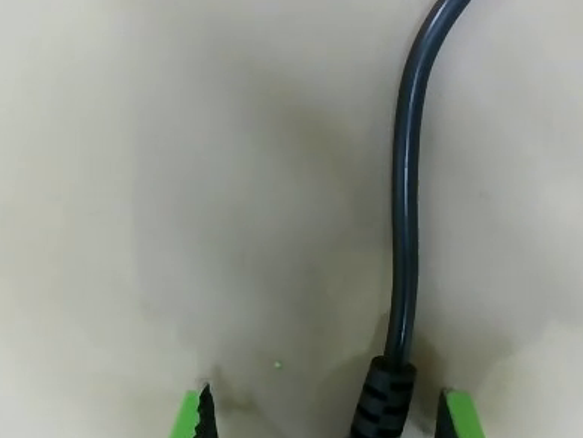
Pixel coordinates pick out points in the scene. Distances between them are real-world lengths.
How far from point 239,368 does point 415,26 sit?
10.5cm

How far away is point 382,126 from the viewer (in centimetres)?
13.4

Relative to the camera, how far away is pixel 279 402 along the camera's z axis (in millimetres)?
154

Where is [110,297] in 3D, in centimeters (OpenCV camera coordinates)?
(-5.3, 2.2, 15.1)

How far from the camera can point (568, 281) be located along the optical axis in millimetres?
137

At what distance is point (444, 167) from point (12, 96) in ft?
0.40

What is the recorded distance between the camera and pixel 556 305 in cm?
13.9

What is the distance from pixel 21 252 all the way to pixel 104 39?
6.8 centimetres

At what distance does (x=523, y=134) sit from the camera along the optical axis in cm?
13.1

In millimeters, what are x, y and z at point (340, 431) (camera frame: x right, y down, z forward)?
(15, 64, 154)

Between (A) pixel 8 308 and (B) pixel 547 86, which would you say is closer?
(B) pixel 547 86

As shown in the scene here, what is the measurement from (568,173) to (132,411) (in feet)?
0.48

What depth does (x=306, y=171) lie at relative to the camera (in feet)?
0.45

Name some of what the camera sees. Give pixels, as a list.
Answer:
- black cable (406,192)

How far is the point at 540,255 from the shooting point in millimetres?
137

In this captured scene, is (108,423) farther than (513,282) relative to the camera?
Yes

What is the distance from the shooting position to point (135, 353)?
155mm
